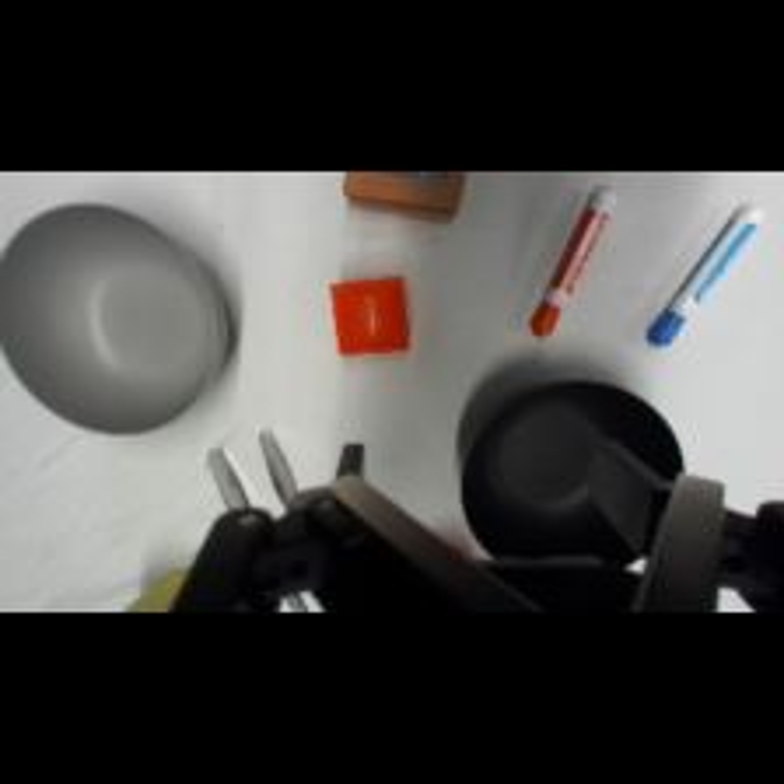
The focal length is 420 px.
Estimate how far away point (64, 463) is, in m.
0.415
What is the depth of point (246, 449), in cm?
40.5
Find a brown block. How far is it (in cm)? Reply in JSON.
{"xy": [404, 190], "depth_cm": 31.7}
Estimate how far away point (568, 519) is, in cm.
40.0
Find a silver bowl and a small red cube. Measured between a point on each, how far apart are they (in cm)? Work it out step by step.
Silver bowl: pixel (110, 316), depth ≈ 37.9 cm
Small red cube: pixel (372, 316), depth ≈ 32.5 cm
Gap in the image plane ≈ 23.8 cm
Depth gap = 37.9 - 32.5 = 5.4 cm
Distance = √(gap in the image plane² + depth gap²) = √(23.8² + 5.4²) = 24.4 cm
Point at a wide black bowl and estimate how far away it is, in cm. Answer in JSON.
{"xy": [561, 456], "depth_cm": 39.4}
